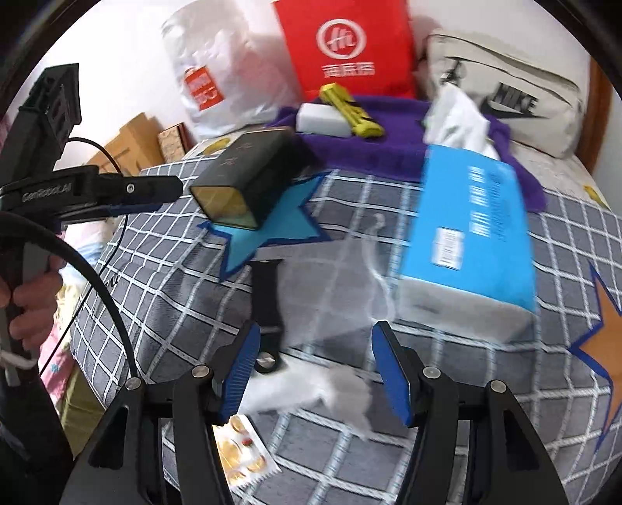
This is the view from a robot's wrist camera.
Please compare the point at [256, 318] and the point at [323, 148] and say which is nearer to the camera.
The point at [256, 318].

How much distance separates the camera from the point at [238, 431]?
13.3 cm.

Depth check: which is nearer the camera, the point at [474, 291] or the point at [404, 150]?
The point at [474, 291].

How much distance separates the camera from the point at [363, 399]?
13.4 cm.

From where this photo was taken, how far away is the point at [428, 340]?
14.4 cm.

